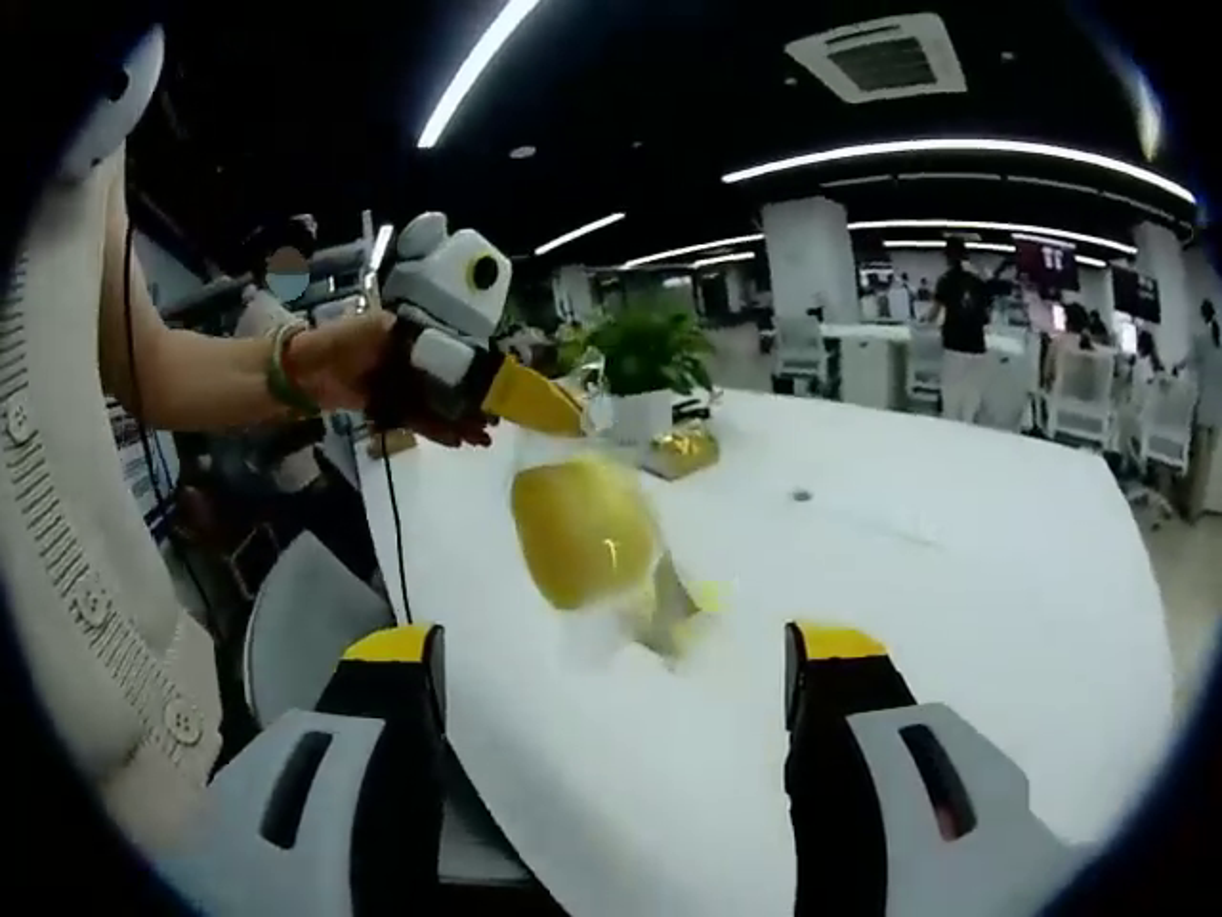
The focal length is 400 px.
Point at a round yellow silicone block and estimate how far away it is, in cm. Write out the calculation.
Pixel: (583, 516)
Edges: (564, 463), (608, 597)
Size in pixels = √((608 - 564)² + (597 - 463)²) = 141 px
True size ≈ 6.6 cm
Depth = focal length · true size / size in pixels = 400 · 6.6 / 141 = 18.7 cm
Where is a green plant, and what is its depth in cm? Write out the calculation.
Pixel: (655, 348)
Edges: (648, 307), (651, 389)
Size in pixels = √((651 - 648)² + (389 - 307)²) = 82 px
True size ≈ 18.6 cm
Depth = focal length · true size / size in pixels = 400 · 18.6 / 82 = 90.7 cm
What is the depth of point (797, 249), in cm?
438.0
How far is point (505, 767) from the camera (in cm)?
25.7
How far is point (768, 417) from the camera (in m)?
1.03
